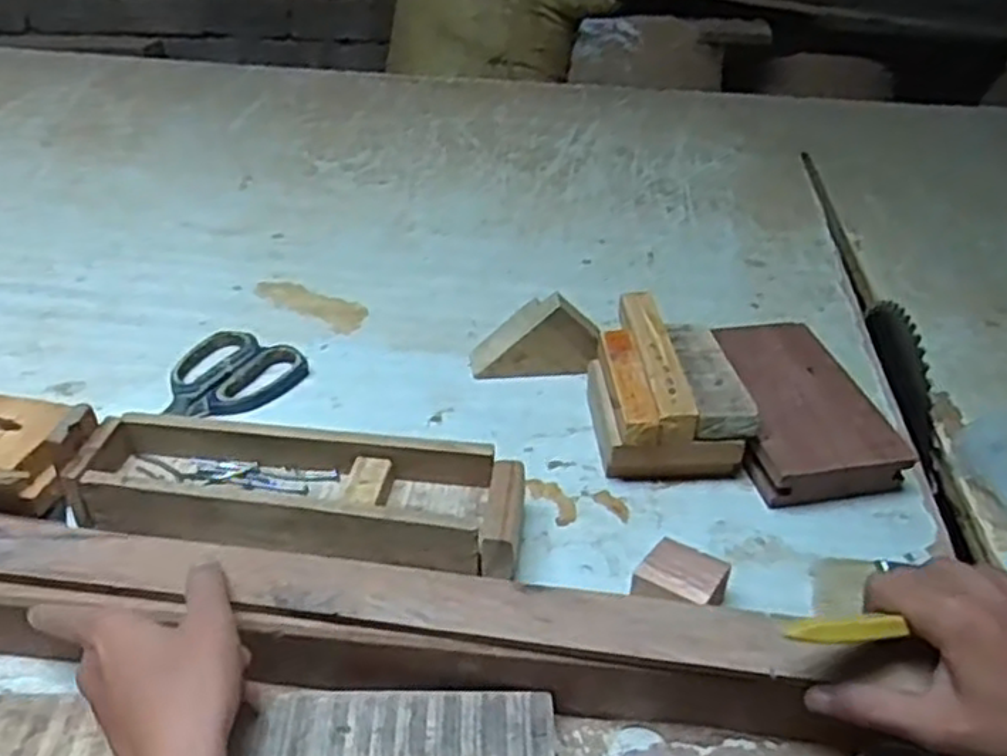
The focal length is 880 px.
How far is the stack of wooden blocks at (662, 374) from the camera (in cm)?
61.8
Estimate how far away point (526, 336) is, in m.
0.648
